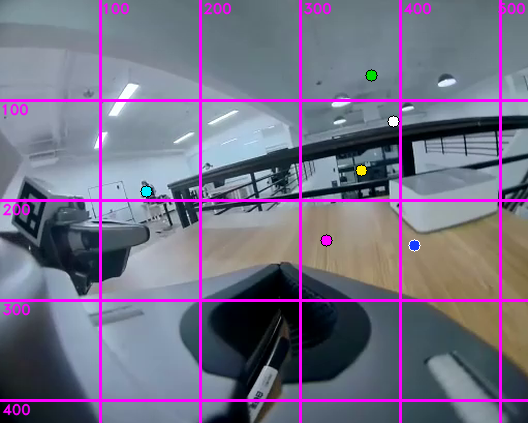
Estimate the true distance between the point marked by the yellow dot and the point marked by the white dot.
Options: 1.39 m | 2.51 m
2.51 m
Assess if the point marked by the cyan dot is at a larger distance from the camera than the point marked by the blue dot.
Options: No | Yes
Yes
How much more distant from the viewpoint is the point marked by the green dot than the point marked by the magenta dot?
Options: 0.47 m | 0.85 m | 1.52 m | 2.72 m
2.72 m
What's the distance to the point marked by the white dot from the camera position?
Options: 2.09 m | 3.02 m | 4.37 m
4.37 m
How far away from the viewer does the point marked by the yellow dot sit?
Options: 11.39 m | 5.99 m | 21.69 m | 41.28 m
5.99 m
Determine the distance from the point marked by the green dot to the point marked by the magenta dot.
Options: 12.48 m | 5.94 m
5.94 m
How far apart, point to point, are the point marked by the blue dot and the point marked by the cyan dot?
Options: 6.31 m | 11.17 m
6.31 m
